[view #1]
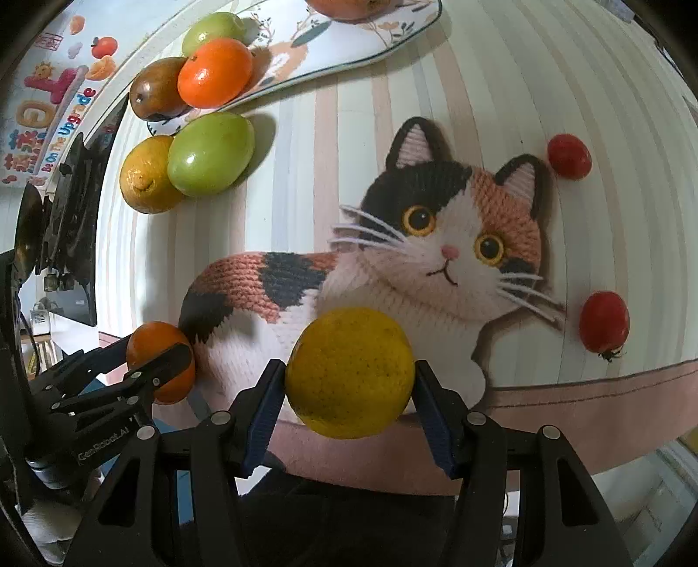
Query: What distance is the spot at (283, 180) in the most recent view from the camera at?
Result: About 15.5 centimeters.
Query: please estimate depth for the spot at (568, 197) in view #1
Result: About 10.3 centimeters.
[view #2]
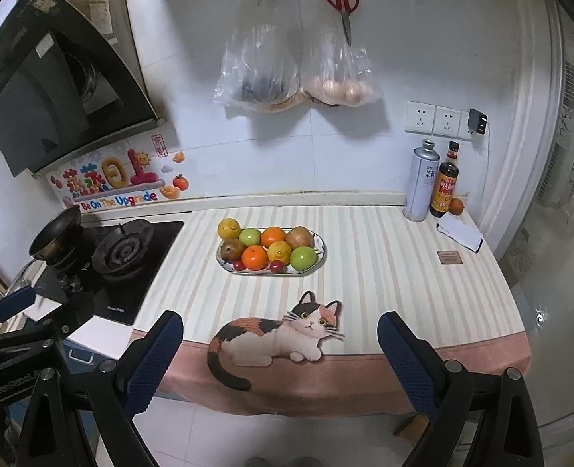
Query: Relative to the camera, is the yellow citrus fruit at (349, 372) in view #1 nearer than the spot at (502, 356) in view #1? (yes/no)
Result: Yes.
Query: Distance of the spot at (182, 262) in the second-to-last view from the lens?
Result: About 18.7 centimeters.
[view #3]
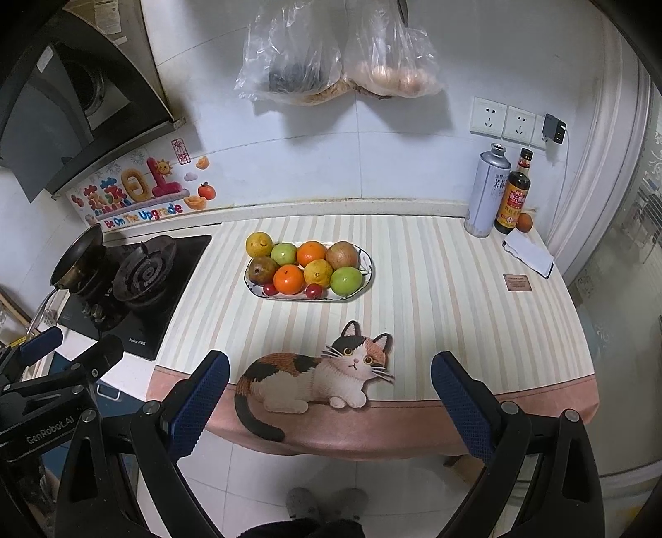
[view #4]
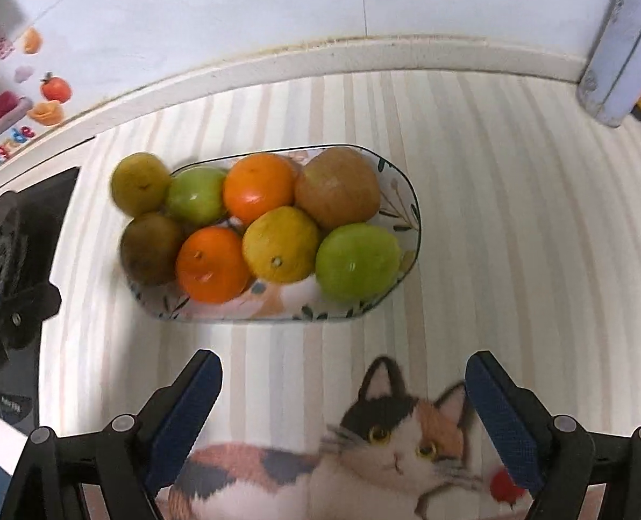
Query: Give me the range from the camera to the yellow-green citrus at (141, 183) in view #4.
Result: About 25.7 centimeters.
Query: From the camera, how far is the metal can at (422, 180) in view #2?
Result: About 60.0 centimeters.
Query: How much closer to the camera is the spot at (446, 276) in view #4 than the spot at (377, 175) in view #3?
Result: 33.1 centimeters.
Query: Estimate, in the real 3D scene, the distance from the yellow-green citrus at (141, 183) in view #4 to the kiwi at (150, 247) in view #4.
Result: About 6.1 centimeters.
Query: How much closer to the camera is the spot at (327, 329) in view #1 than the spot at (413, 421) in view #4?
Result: 12.5 centimeters.
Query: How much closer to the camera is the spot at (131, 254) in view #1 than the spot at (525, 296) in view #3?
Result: 24.2 centimeters.
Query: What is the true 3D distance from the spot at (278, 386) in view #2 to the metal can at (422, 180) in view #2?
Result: About 61.6 centimeters.
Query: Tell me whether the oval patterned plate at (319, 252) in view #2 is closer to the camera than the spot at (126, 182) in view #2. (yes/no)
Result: Yes.
